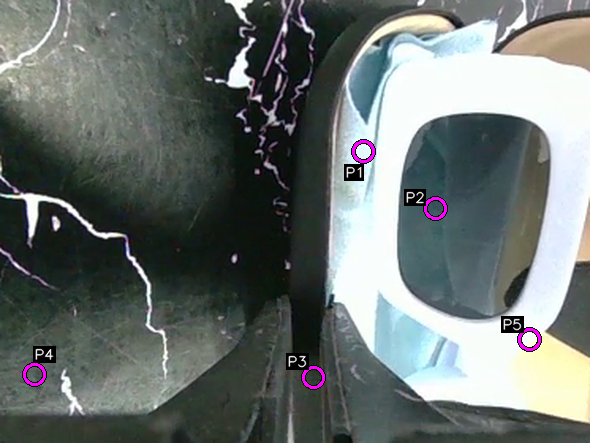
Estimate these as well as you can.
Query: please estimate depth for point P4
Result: 0.13 m
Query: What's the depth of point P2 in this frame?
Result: 0.14 m
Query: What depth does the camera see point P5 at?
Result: 0.15 m
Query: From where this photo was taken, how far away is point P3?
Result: 0.15 m
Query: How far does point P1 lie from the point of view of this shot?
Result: 0.13 m
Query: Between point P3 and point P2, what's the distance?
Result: 0.05 m
